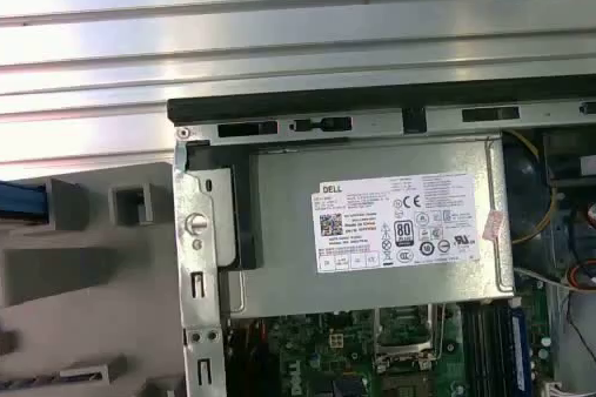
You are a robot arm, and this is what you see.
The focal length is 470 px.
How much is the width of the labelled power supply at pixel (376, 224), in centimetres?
7.8 cm
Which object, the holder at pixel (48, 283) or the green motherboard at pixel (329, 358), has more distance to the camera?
the green motherboard
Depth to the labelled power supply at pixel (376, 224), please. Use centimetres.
22.0 cm
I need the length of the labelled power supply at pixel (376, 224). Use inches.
4.7 in
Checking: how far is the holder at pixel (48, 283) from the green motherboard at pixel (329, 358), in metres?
0.201 m
